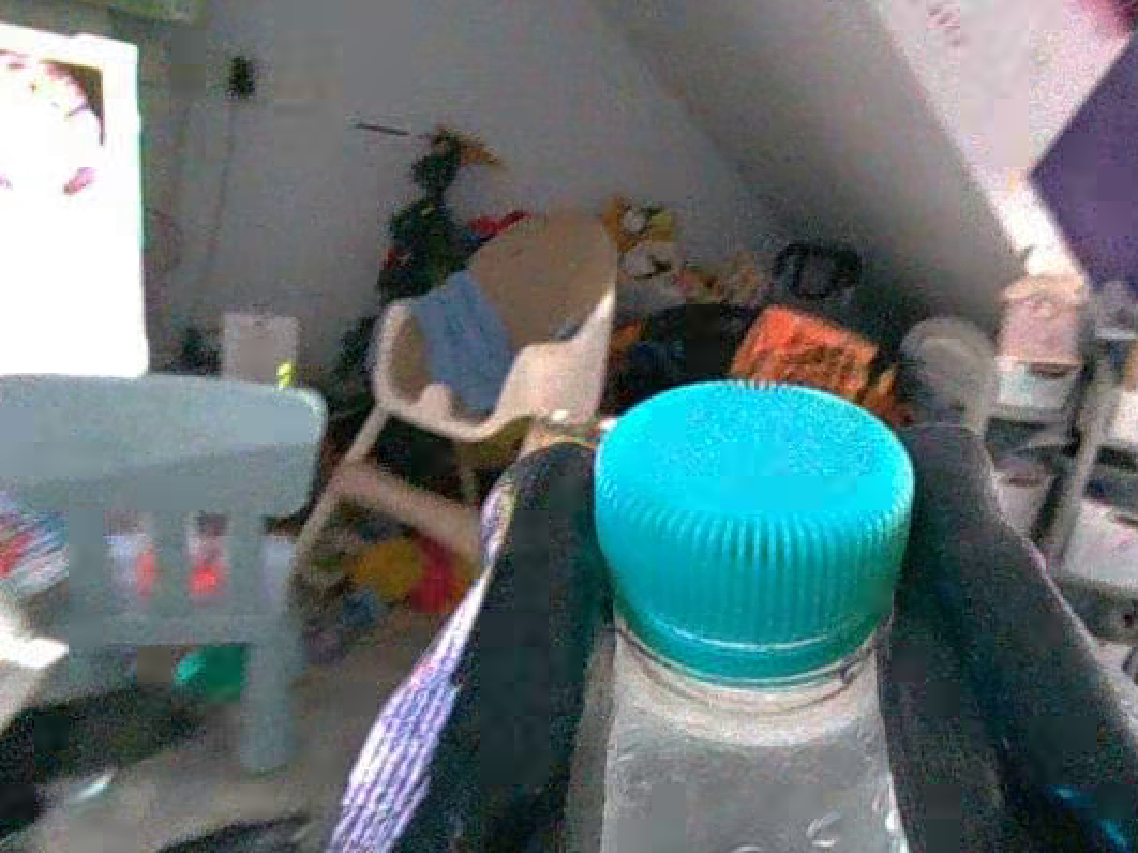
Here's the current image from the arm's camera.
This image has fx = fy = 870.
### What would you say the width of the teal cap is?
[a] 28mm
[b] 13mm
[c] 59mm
a

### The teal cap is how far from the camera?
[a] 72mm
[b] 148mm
a

